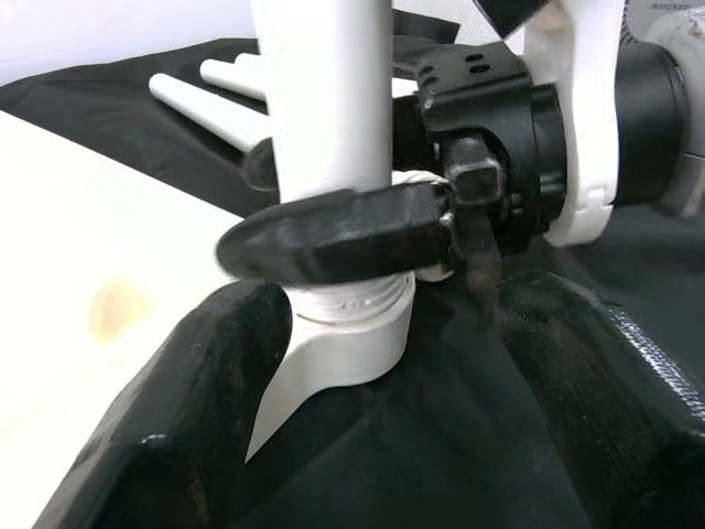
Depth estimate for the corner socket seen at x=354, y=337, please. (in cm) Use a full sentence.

From where the picture was taken, the corner socket seen at x=354, y=337 is about 15.6 centimetres away.

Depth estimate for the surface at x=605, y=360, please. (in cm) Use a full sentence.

From where the picture was taken, the surface at x=605, y=360 is about 6.5 centimetres away.

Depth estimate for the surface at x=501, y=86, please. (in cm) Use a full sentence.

From where the picture was taken, the surface at x=501, y=86 is about 11.4 centimetres away.

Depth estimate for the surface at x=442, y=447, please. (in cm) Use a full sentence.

From where the picture was taken, the surface at x=442, y=447 is about 14.5 centimetres away.

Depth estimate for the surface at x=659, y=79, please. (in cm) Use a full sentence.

From where the picture was taken, the surface at x=659, y=79 is about 11.5 centimetres away.

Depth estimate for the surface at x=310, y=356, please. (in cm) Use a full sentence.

From where the picture was taken, the surface at x=310, y=356 is about 15.4 centimetres away.

